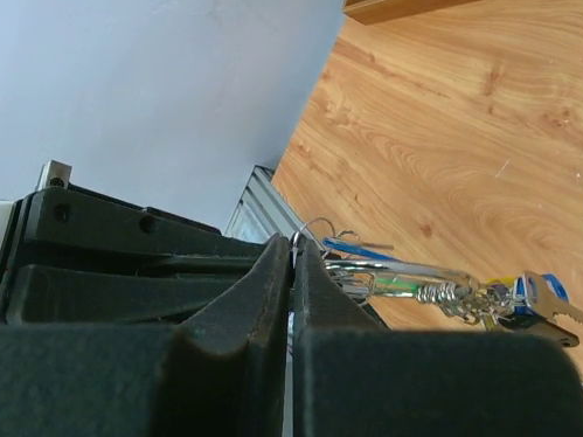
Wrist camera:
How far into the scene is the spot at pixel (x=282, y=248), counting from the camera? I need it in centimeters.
13.4 centimeters.
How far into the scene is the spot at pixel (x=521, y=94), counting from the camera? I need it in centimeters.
41.9 centimeters.
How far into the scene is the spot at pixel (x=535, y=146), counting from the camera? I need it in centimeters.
40.0 centimeters.
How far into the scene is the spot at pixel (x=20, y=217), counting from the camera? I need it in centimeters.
17.8 centimeters.
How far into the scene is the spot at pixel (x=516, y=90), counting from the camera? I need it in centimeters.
42.5 centimeters.
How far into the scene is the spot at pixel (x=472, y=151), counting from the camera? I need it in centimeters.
45.7 centimeters.
